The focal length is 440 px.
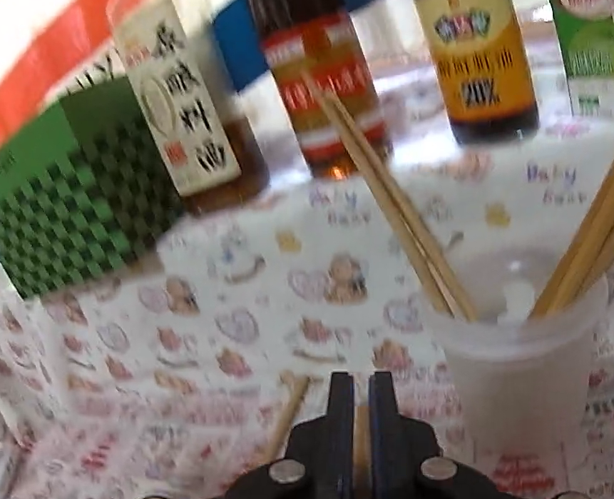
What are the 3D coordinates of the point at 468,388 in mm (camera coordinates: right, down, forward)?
(80, 70, 200)

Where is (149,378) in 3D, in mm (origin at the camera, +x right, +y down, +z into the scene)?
(-154, 121, 387)

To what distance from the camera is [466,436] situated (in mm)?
235

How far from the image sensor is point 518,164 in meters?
0.224

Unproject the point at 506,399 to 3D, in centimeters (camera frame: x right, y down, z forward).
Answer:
(9.5, 7.2, 18.5)

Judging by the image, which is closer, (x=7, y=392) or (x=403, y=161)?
(x=403, y=161)

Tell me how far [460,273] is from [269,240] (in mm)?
124

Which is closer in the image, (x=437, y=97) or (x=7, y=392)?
(x=437, y=97)

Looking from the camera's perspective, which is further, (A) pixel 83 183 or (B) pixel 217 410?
(B) pixel 217 410

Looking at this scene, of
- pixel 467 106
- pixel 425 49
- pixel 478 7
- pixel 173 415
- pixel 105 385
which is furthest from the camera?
pixel 105 385

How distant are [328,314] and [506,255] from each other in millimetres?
129

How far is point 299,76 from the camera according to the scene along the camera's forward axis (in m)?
0.258

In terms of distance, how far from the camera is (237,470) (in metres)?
0.278

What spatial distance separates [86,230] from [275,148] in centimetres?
15.9

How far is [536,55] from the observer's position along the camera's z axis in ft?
0.977

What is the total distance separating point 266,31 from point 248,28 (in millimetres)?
34

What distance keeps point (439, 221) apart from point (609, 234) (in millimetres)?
125

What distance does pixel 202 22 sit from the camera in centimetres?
27.9

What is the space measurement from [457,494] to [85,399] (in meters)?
0.483

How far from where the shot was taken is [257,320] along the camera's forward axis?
0.323 m

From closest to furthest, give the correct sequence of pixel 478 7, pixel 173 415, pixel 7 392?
pixel 478 7, pixel 173 415, pixel 7 392

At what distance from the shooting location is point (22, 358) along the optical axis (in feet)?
1.468

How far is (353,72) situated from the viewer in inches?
10.25
